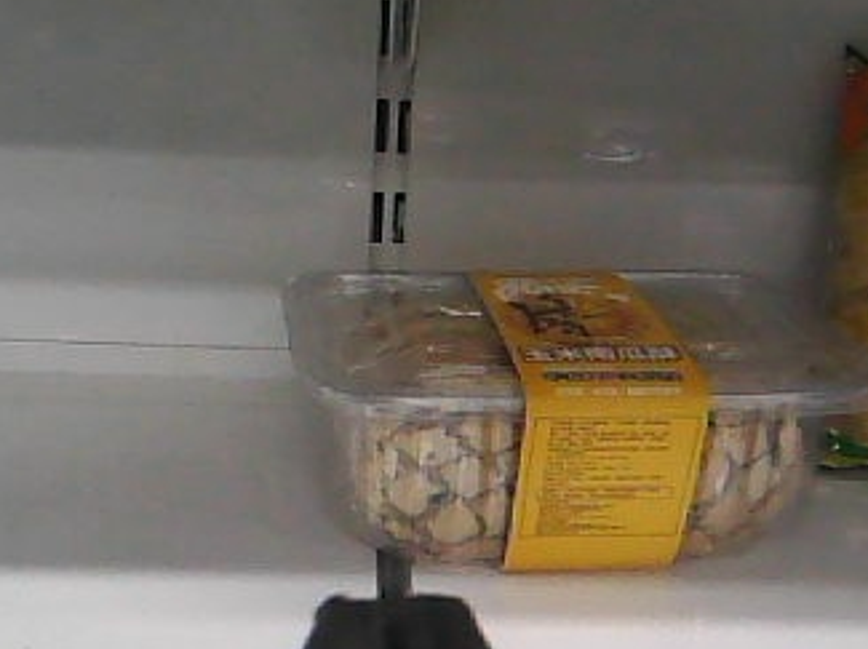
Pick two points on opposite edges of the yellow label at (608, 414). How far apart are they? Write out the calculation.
Real size ≈ 6.9 cm
Opposite edges: (527, 424), (708, 404)
Size in the image = √((708 - 527)² + (424 - 404)²) = 182 px
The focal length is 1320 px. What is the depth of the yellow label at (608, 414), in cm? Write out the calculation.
Depth = focal length × real size / size in the image = 1320 × 6.9 / 182 = 50.0 cm
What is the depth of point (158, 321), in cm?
72.0
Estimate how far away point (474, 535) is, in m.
0.535
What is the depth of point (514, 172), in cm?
69.0
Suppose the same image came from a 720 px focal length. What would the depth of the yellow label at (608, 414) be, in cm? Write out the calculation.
Depth = focal length × real size / size in the image = 720 × 6.9 / 182 = 27.3 cm
